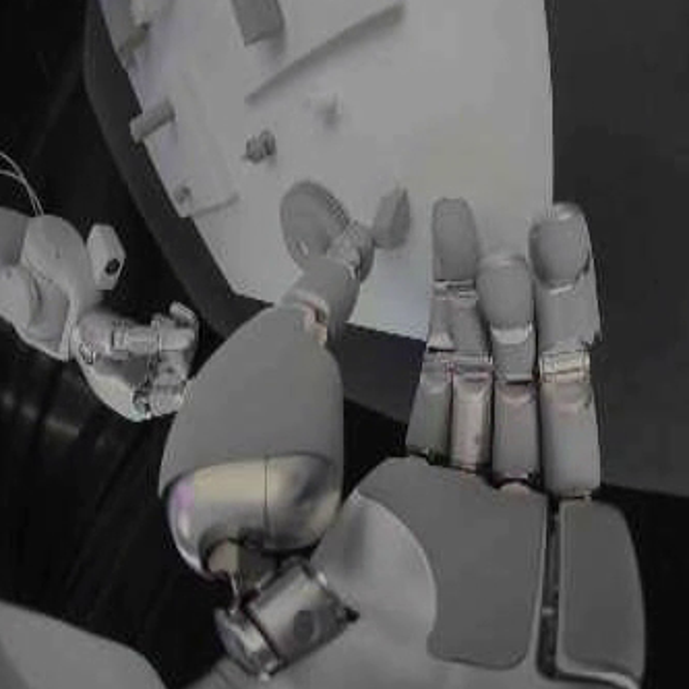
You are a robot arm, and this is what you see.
- Which one's nearer, the spot at (199,139) or the disc located at (317,224)?
- the disc located at (317,224)
- Depth reading at the spot at (617,185) (centimetres)?
- 6.7 cm
- Please report the distance between the lens and the spot at (340,73). Use centimetres.
- 10.6 cm
- Which one is more in the foreground, the spot at (429,3) or the spot at (181,210)?
- the spot at (429,3)
- How far is it from the disc located at (317,224) over to the spot at (400,280) (centimetres)?
- 5.8 cm
- Which is further off, the spot at (439,48) or the spot at (400,280)?
- the spot at (400,280)
- What is the true 3D distance from the spot at (429,3) to the spot at (340,73) (centimetres)?
- 5.1 cm
- What's the 3D distance the spot at (617,185) to the spot at (439,48) (centimetres)?
- 8.5 cm
